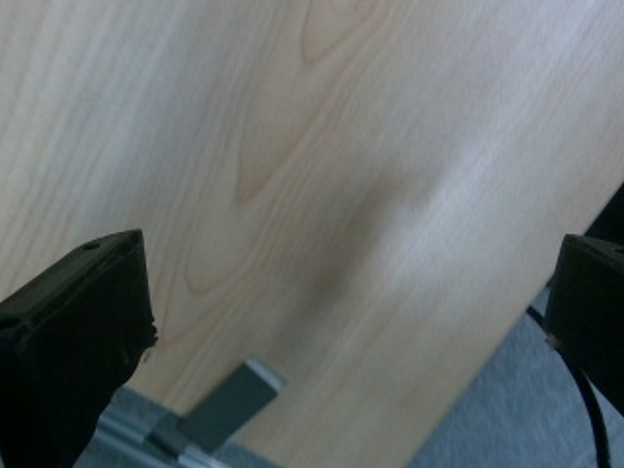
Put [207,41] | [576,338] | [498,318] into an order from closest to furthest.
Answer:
[576,338] < [207,41] < [498,318]

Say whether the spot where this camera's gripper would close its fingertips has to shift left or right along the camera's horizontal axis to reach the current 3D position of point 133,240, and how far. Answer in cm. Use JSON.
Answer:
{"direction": "left", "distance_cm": 4.6}

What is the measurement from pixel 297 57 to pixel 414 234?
78mm

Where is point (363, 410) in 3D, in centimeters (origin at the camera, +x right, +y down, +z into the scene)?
(2.2, 7.5, 18.0)

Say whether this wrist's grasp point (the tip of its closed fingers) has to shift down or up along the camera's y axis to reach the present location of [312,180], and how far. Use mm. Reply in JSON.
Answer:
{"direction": "up", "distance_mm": 28}

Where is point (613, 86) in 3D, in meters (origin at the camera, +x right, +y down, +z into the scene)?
(0.106, -0.052, 0.149)

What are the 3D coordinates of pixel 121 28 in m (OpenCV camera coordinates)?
(-0.067, -0.073, 0.149)

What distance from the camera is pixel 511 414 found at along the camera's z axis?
0.84m

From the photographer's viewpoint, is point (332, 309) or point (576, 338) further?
point (332, 309)

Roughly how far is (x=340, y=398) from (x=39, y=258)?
13.6 cm

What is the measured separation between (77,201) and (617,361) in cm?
17.4

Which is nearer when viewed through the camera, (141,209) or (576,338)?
(576,338)

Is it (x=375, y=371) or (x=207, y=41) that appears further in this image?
(x=375, y=371)

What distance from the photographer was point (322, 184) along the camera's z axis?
15.9cm

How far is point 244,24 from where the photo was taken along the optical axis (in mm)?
147

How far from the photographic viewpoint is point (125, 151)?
158mm

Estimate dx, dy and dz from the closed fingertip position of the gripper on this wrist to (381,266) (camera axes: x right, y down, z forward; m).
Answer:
(0.018, 0.005, 0.052)

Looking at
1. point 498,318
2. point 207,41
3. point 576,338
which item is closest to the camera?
point 576,338

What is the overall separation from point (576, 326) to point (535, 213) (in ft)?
0.28

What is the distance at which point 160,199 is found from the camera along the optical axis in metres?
0.16

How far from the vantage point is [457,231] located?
0.16m

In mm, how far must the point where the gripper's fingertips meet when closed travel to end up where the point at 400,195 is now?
56

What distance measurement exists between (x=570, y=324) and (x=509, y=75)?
9.8 cm

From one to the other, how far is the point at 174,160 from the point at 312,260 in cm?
6.5

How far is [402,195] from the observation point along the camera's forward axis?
0.16 meters

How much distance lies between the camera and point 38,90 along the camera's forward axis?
0.15 metres

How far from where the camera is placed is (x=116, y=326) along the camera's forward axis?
0.260 ft
